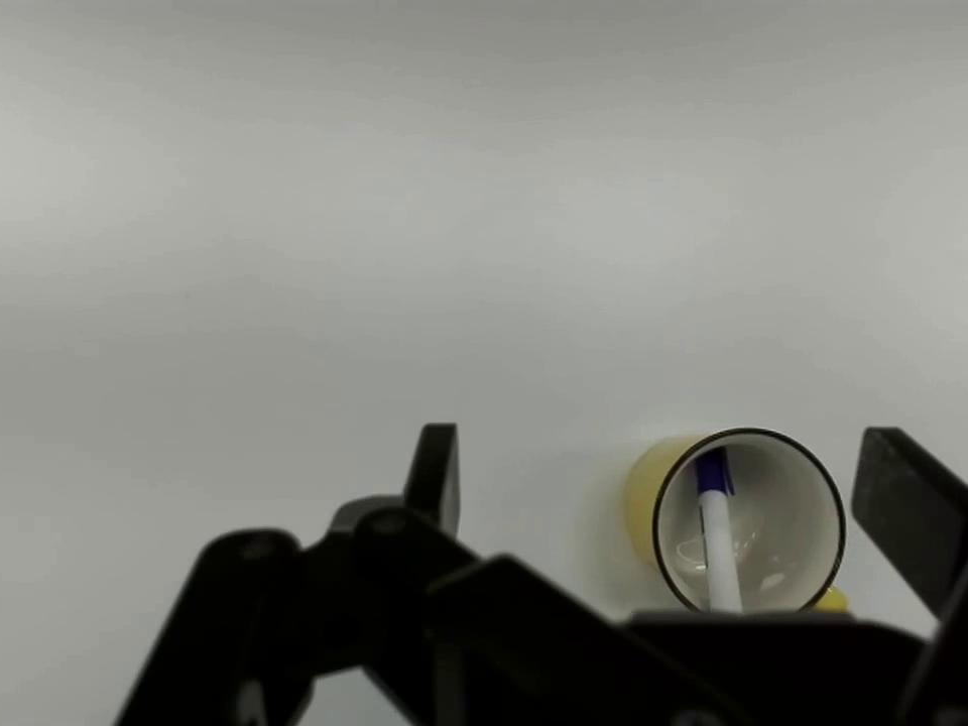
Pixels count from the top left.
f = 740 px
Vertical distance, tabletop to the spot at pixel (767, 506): 44 millimeters
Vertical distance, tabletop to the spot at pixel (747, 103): 0 millimeters
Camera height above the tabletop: 432 millimeters
